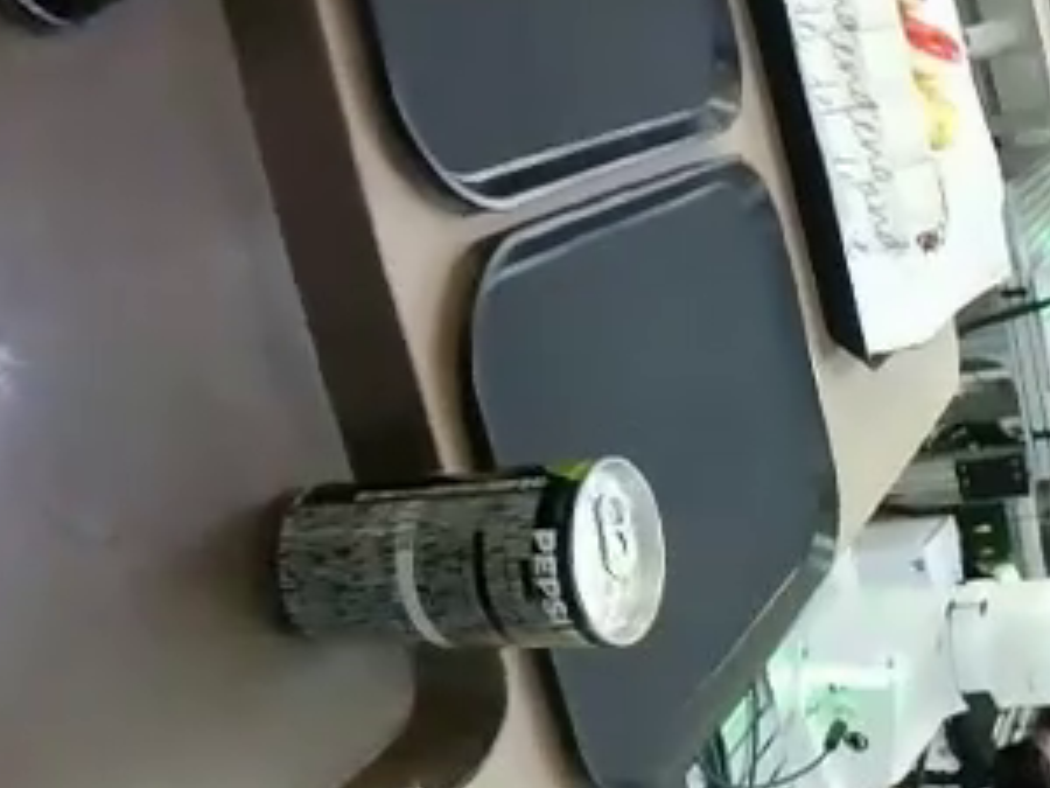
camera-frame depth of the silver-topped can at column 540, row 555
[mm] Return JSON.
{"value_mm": 330}

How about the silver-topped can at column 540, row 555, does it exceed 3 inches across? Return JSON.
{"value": false}

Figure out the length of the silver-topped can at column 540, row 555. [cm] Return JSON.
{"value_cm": 12}

